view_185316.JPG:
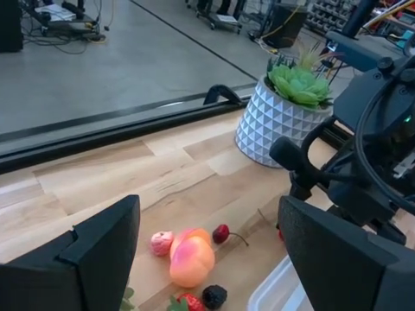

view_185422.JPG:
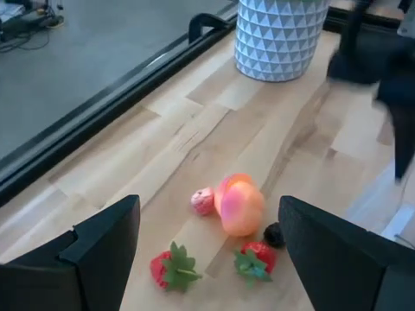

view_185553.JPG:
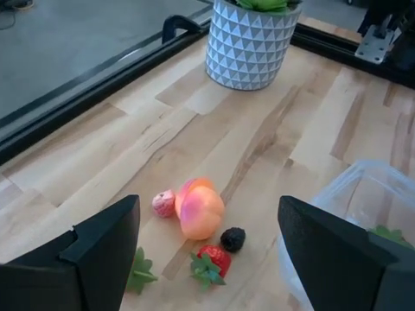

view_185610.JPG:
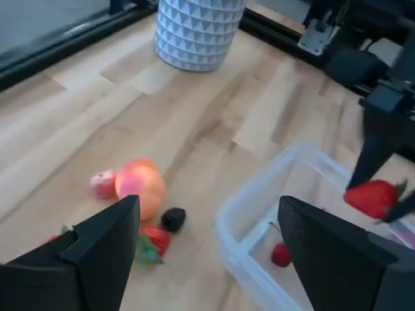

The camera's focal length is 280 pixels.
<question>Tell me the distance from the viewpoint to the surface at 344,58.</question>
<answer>0.8 feet</answer>
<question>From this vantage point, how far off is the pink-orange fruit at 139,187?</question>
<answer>0.9 feet</answer>
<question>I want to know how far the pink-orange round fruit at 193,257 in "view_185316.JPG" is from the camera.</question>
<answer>1.0 feet</answer>
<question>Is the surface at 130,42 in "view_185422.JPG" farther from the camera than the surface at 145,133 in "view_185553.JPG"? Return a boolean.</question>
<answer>True</answer>
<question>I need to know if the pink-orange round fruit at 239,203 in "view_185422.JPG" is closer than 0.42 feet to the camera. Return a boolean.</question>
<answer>False</answer>
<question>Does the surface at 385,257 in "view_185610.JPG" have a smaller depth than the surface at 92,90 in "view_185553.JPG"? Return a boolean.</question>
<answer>True</answer>
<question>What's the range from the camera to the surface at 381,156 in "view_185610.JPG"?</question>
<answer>0.8 feet</answer>
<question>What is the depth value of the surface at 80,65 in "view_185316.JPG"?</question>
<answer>8.1 feet</answer>
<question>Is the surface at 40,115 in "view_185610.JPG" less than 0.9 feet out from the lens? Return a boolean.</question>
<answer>False</answer>
